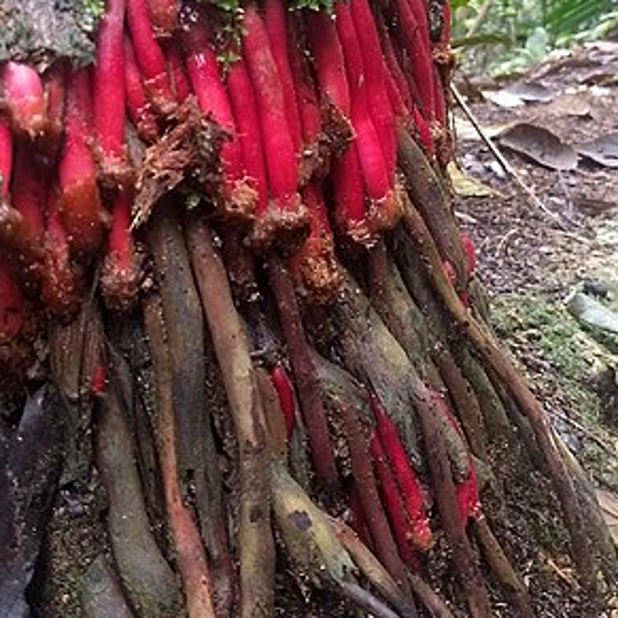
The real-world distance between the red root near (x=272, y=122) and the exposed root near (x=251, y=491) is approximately 16.6 cm.
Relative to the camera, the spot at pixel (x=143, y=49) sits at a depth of 68.9 cm.
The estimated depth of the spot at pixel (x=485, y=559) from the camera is 76.7 cm.
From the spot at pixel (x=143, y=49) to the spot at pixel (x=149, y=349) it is 13.5 cm.
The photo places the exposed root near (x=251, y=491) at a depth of 69.2 cm.
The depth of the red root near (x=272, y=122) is 71.1 cm.
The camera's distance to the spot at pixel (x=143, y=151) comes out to 68.1 cm.
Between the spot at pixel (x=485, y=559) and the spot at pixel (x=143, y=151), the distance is 27.1 cm.
